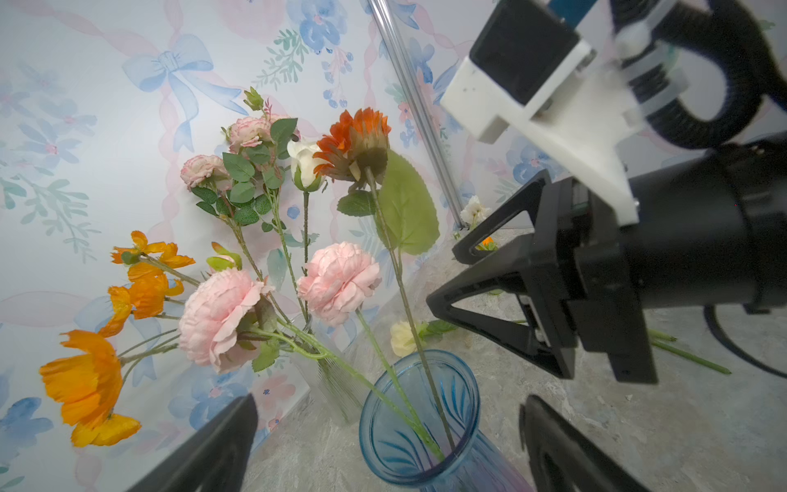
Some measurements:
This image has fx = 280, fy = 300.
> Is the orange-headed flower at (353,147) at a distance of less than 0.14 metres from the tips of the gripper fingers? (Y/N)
N.
